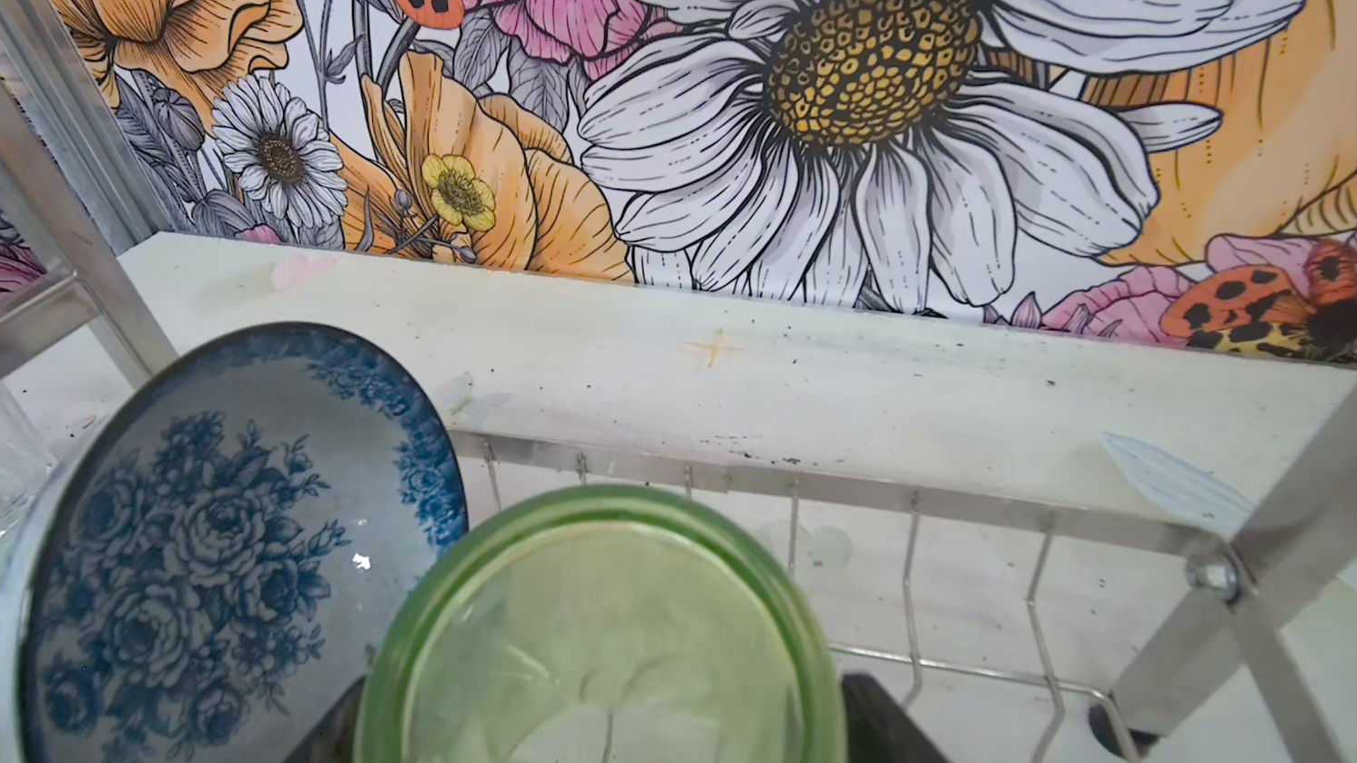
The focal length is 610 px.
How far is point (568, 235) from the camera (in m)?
0.454
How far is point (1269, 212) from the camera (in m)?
0.304
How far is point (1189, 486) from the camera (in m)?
0.265
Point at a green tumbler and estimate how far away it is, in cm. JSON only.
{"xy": [611, 584], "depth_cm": 8.9}
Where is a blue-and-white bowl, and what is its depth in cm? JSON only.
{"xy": [235, 535], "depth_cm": 17.6}
